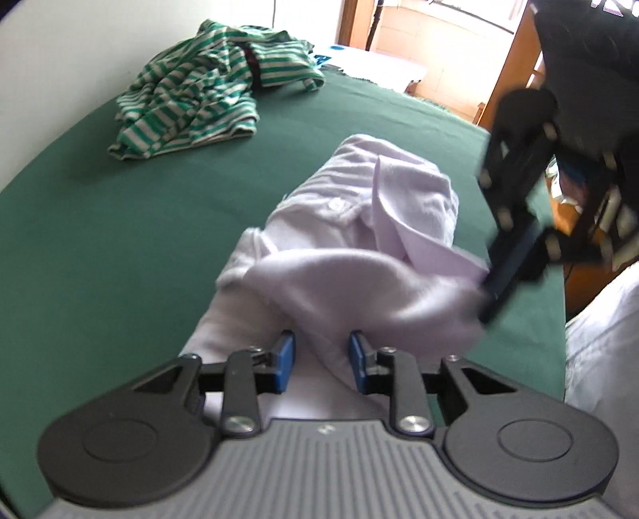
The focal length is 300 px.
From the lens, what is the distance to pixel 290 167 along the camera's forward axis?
323 millimetres

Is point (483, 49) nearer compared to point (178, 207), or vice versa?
point (178, 207)

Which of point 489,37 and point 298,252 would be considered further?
point 489,37

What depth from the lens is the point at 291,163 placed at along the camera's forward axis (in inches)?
12.88

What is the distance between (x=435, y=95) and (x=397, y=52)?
0.534 metres

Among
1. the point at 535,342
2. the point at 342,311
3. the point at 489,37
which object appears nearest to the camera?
the point at 342,311

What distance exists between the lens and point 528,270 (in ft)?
0.433

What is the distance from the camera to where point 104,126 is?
0.351 metres

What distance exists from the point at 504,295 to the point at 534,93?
0.439ft

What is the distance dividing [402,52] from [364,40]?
1.148 m

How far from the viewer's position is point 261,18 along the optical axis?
67.8cm

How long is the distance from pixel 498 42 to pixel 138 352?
296.3cm

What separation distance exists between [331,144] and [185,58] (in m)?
0.278

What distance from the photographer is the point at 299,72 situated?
16.76 inches

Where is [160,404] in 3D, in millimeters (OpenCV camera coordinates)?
(-44, 36, 62)

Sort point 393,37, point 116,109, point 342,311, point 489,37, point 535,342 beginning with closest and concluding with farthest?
point 342,311, point 535,342, point 116,109, point 489,37, point 393,37

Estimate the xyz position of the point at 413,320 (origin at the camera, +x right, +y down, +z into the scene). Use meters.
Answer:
(0.045, 0.030, 0.153)

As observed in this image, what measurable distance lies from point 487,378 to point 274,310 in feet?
0.368

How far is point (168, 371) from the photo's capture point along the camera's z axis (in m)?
0.080

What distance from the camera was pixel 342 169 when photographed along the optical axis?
0.223 metres

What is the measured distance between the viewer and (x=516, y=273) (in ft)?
0.436

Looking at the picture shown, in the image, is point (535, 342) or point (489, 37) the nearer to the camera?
point (535, 342)

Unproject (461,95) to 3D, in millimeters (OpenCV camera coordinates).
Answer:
(1215, -1546, 2208)
